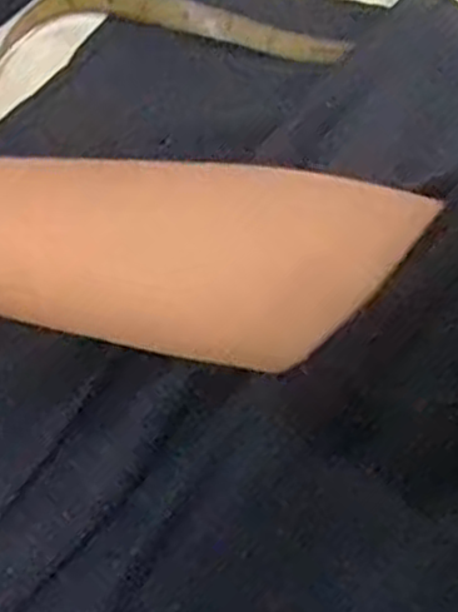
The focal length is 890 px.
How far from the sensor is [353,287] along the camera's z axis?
25.0 centimetres

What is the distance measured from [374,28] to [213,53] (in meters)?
0.092

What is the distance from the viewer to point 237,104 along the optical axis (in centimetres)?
47.8

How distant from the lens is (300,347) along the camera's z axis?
262 millimetres

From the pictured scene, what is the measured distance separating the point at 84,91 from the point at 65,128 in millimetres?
23

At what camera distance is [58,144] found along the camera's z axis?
0.479 metres

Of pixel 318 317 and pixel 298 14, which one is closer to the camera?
pixel 318 317

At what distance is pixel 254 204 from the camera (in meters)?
0.250

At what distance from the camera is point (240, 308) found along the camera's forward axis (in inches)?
10.20

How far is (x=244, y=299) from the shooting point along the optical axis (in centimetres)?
25.8

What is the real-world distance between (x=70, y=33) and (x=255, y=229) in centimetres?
29.9

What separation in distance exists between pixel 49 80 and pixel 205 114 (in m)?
0.090

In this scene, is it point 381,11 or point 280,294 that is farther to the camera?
point 381,11

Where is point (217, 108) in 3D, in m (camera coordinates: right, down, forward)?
(-0.007, -0.107, 0.480)

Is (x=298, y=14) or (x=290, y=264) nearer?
(x=290, y=264)

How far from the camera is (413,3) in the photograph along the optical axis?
501 millimetres

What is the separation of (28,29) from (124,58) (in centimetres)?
7.1

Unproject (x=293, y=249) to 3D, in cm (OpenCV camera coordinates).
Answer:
(1.8, -1.6, 25.0)

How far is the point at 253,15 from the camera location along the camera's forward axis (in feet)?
1.651

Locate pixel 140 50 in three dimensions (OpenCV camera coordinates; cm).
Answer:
(-4.9, -14.0, 48.6)

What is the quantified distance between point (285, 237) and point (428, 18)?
301mm
